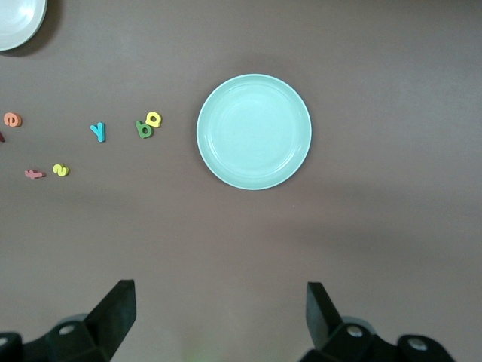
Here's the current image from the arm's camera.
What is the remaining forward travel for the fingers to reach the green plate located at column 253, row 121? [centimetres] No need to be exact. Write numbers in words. thirty-seven centimetres
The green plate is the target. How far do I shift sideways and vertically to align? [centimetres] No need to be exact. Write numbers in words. right three centimetres, then up thirteen centimetres
